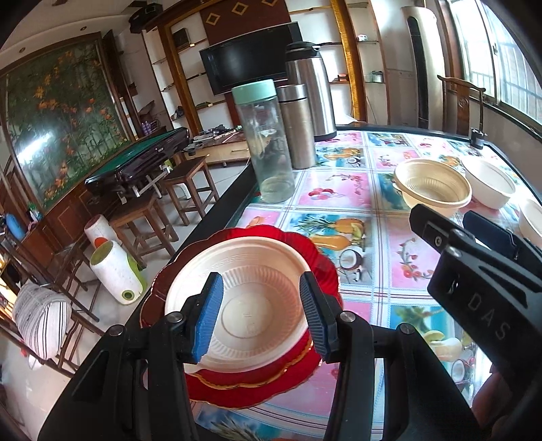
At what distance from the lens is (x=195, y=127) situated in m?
2.74

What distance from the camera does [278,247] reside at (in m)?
0.21

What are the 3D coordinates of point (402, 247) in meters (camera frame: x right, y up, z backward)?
(0.188, -0.033, -0.228)

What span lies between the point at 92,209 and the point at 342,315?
3014 millimetres

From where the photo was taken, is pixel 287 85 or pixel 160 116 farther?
pixel 160 116

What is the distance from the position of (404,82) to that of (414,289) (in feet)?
8.38

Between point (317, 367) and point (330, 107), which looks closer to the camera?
point (317, 367)

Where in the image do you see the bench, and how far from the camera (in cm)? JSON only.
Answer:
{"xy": [148, 213], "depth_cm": 127.2}

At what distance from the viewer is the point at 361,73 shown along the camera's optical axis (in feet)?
5.32

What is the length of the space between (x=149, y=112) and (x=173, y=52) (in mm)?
1178

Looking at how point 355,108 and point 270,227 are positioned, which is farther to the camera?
point 355,108

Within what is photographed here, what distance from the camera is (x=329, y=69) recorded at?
5.844 ft

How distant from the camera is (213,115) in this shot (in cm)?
265.3

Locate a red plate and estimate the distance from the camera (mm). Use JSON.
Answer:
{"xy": [325, 267], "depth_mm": 191}

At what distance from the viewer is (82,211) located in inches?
76.75

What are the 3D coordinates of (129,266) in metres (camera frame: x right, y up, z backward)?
(-0.884, -0.300, -1.191)

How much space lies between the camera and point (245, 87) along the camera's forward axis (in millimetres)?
254

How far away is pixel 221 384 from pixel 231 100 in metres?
2.88

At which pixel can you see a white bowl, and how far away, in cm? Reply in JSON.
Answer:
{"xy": [236, 271], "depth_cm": 24.4}

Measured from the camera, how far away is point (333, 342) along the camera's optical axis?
0.07 meters
